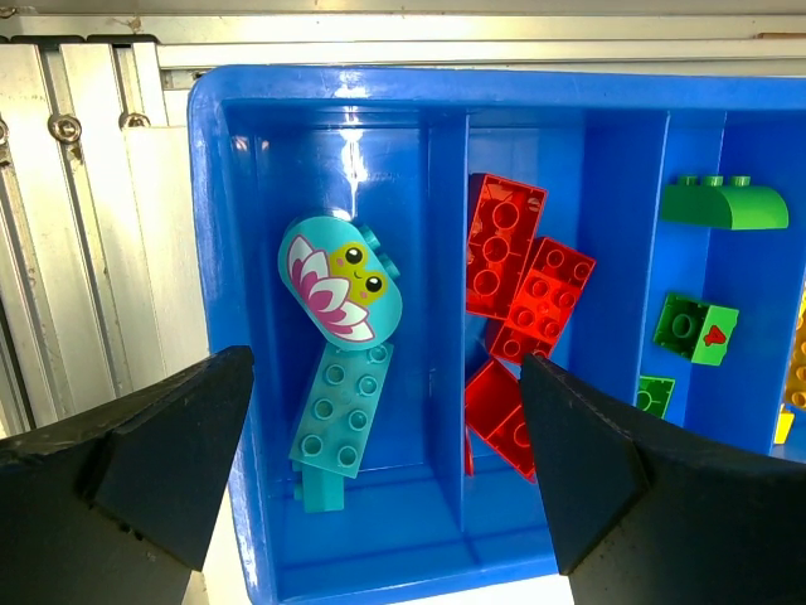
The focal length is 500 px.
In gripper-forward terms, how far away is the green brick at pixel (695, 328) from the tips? 75 millimeters
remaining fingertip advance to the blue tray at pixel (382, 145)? 120 millimeters
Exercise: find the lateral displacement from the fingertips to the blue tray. 5 millimeters to the left
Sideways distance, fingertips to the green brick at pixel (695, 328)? 160 millimeters to the right
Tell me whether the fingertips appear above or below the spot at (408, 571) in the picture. above
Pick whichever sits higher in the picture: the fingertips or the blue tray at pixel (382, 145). the blue tray at pixel (382, 145)
